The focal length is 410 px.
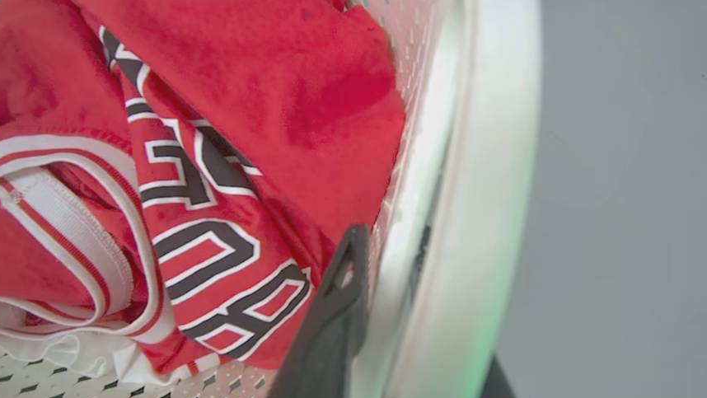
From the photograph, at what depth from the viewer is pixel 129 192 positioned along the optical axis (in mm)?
186

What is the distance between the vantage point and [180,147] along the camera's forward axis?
0.583 ft

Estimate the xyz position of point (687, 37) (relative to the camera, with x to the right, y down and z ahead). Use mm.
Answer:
(325, -158, 369)

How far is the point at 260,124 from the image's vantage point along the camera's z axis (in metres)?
0.179

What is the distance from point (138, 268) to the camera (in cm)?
18.8

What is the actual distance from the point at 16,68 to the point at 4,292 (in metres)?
0.101

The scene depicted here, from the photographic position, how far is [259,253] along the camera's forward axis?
0.577ft

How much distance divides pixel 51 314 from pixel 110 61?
120mm

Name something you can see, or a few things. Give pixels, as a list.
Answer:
- jersey [211, 250]

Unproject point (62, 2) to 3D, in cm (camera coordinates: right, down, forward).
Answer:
(-13.3, -9.0, 19.2)

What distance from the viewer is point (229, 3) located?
0.625ft

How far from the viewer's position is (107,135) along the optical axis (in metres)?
0.190

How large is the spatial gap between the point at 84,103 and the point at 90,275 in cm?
7.8

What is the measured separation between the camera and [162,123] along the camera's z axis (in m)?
0.178

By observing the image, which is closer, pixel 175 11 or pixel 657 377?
pixel 175 11

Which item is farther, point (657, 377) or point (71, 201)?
point (657, 377)

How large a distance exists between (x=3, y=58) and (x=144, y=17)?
0.224 ft
